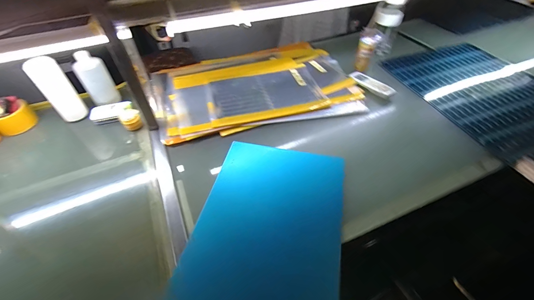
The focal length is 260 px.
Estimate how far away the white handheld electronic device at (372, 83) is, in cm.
85.3
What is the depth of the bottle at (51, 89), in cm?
69.7
